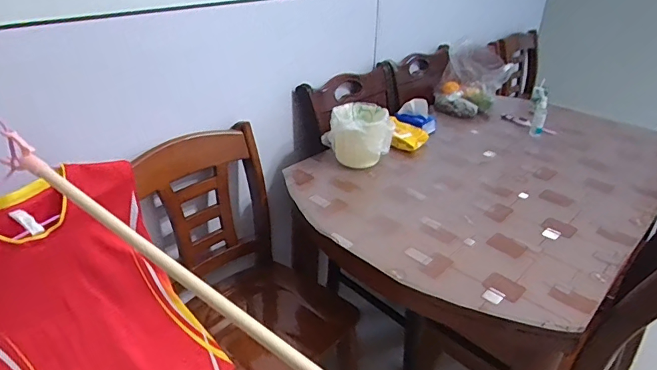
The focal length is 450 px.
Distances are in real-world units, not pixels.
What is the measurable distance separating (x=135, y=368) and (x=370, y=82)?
110.3cm

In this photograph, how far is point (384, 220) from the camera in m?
1.110

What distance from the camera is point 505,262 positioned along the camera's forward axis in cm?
96.6

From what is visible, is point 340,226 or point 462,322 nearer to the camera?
point 462,322

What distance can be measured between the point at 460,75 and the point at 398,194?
0.646 metres

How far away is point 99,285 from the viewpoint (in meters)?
0.850

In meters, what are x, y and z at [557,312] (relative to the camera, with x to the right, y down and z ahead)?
(0.440, 0.245, 0.861)

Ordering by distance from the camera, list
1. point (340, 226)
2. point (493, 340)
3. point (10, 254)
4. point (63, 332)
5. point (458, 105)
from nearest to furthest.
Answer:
point (10, 254) → point (63, 332) → point (493, 340) → point (340, 226) → point (458, 105)

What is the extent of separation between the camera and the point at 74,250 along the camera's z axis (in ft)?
2.667

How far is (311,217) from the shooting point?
44.09 inches

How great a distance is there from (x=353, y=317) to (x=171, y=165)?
0.647 m

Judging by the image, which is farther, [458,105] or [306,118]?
[458,105]

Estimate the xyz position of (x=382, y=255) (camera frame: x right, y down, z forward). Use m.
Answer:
(0.121, 0.156, 0.990)

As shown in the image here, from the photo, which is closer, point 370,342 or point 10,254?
point 10,254

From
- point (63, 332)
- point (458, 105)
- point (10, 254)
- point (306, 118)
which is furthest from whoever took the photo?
point (458, 105)

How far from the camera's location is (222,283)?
58.88 inches

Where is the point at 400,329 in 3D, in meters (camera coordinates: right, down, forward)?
(0.244, 0.486, 1.504)

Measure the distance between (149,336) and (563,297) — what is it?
0.843 metres

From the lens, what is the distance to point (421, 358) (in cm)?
143.8

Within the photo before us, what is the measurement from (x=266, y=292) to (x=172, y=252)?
37.1 centimetres

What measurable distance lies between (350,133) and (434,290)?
494 millimetres

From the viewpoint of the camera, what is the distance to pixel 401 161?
1.351 meters

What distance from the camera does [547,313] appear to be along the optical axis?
33.86 inches
